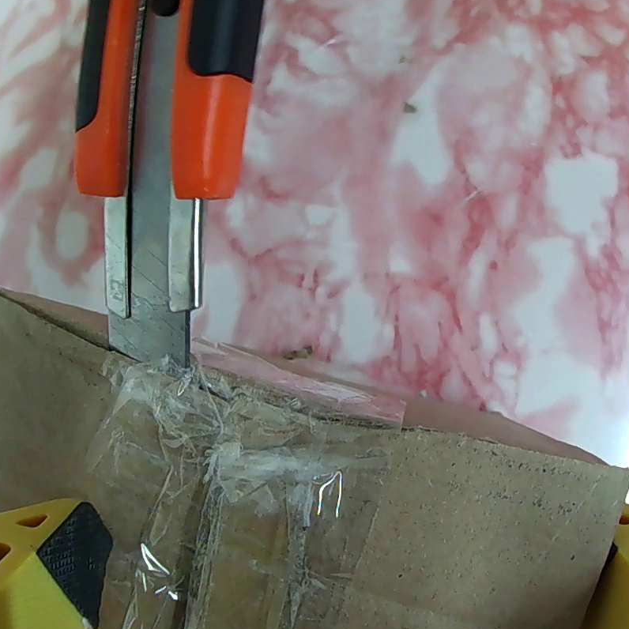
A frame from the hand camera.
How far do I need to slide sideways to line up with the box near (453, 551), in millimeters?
25 mm right or so.
